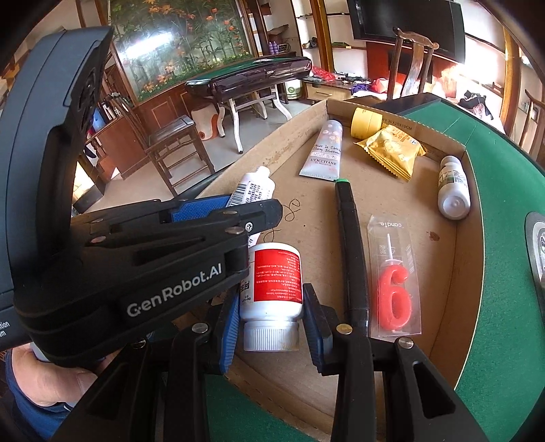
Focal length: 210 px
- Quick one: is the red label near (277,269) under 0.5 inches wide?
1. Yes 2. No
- 2.
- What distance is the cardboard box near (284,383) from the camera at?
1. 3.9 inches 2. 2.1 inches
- 1.
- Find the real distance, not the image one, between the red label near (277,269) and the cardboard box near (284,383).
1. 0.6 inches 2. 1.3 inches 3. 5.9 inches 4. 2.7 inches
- 4.
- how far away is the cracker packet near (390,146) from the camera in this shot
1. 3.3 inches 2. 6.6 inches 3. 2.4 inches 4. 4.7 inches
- 2.
